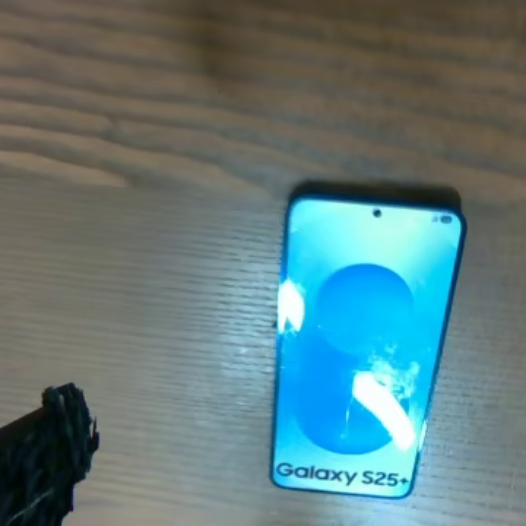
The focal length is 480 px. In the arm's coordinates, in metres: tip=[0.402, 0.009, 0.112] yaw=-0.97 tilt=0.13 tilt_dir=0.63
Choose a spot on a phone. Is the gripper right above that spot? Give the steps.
Phone: at (371, 253)
Where the gripper would land: (313, 255)
Gap right in the picture ≈ 0.025 m
Gap up in the picture ≈ 0.002 m
Picture right, in the arm's axes = (cos(yaw), sin(yaw)) = (cos(-0.97), sin(-0.97)) = (0.565, -0.825)
Picture up, in the arm's axes = (-sin(yaw), cos(yaw)) = (0.825, 0.565)
Move = gap right · picture right + gap up · picture up = 0.025 · (0.565, -0.825) + 0.002 · (0.825, 0.565) = (0.016, -0.019) m
Target = tip + move = (0.402, 0.009) + (0.016, -0.019) = (0.418, -0.010) m
Distance to move = √(0.016² + (-0.019)²) = 0.025 m
Lined up (within 0.02 m)? 0.025 ≥ 0.02, so no
